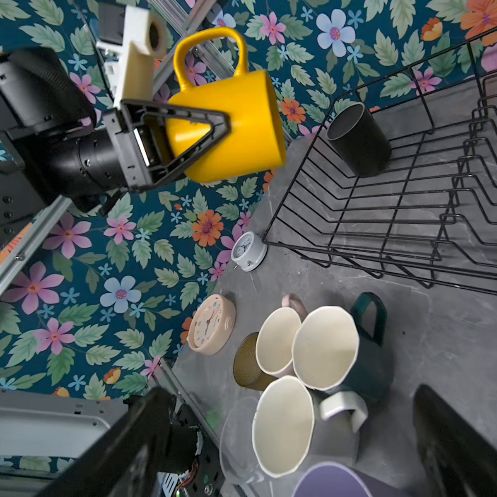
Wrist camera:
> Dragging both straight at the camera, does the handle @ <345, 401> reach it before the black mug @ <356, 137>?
Yes
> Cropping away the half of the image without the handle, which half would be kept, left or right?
Right
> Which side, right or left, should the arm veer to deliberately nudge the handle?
Right
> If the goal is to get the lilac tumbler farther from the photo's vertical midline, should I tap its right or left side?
Left
